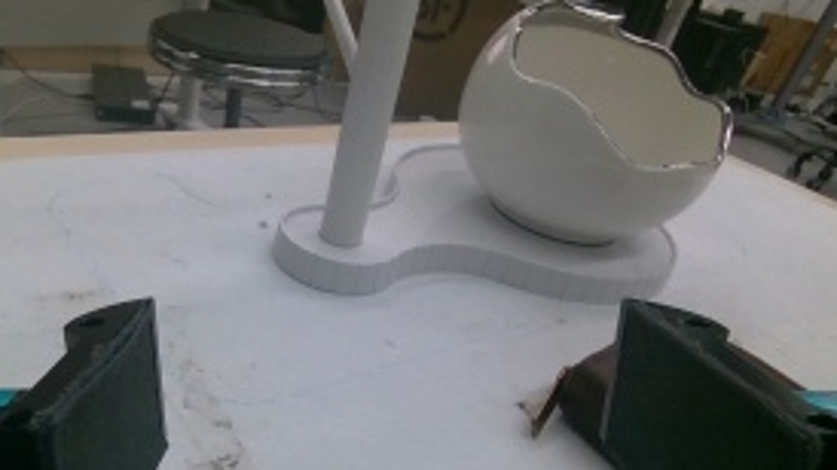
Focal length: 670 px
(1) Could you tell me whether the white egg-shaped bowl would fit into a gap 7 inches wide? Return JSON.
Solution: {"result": true}
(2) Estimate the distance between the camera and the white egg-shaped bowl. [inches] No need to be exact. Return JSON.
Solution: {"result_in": 12}
